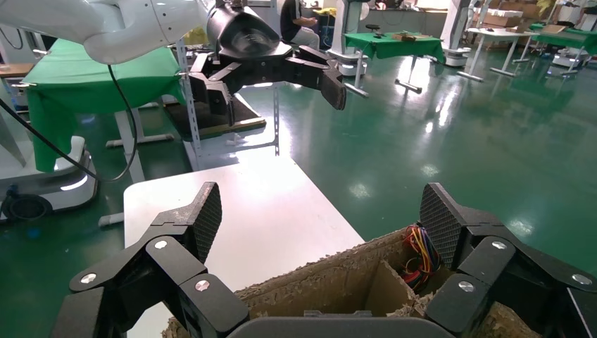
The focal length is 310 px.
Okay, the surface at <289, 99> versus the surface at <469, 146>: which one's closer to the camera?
The surface at <469, 146> is the nearer one.

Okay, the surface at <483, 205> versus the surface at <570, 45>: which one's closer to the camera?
The surface at <483, 205> is the nearer one.

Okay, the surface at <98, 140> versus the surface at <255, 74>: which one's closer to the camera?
The surface at <255, 74> is the nearer one.

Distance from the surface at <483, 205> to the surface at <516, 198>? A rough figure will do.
roughly 0.3m

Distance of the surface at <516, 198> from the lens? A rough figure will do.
It's about 2.2m away.

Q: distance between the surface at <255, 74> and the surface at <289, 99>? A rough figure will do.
The distance is about 3.5m.

